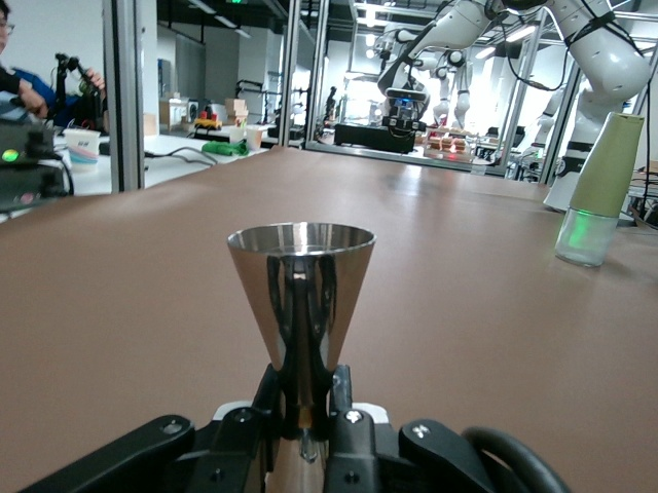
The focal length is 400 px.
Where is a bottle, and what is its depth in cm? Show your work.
Position in the image: (599, 190)
Edges: (576, 263), (626, 113)
Size in the image = √((626 − 576)² + (263 − 113)²) = 158 px
Real size ≈ 23.3 cm
Distance from the camera = focal length × real size / size in the image = 400 × 23.3 / 158 = 59.0 cm
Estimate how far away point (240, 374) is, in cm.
28.1
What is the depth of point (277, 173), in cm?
114.1
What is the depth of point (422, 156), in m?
2.421
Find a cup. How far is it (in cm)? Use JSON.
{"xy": [301, 294], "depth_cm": 11.0}
